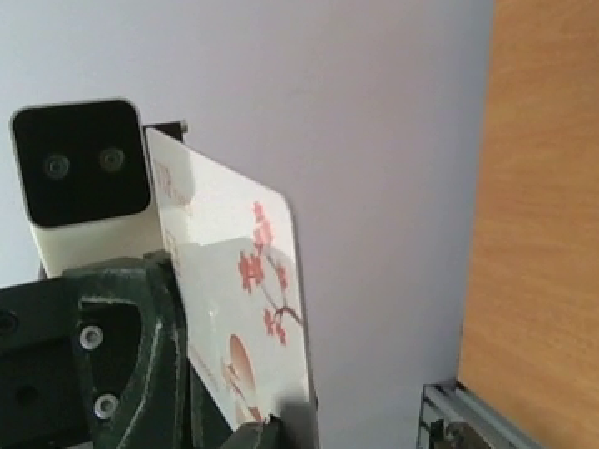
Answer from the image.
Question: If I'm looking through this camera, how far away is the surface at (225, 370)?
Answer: 4.8 inches

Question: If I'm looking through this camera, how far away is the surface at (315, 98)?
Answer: 27.9 inches

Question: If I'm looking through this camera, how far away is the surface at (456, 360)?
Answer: 29.7 inches

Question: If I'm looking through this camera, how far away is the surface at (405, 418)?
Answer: 29.7 inches

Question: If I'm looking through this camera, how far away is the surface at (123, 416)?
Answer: 6.9 inches

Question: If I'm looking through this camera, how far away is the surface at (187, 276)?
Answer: 5.8 inches

